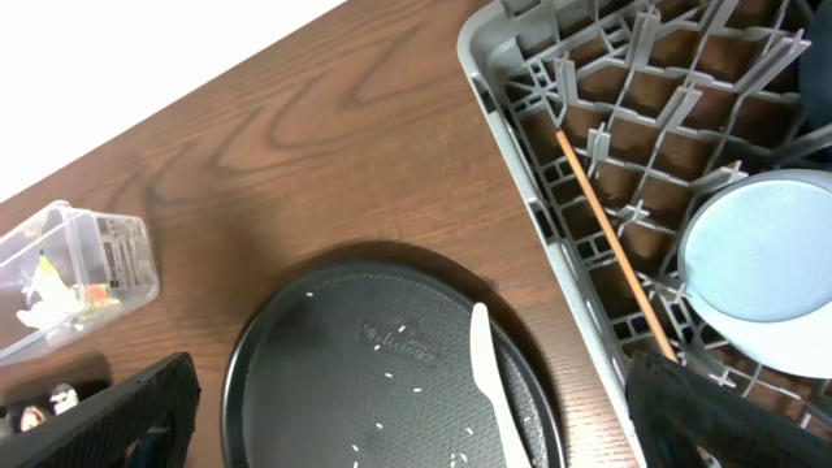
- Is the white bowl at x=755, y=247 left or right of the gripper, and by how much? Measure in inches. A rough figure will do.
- right 7 inches
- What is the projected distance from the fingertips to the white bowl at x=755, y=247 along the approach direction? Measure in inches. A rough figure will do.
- approximately 5 inches
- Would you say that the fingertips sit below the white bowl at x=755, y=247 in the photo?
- yes
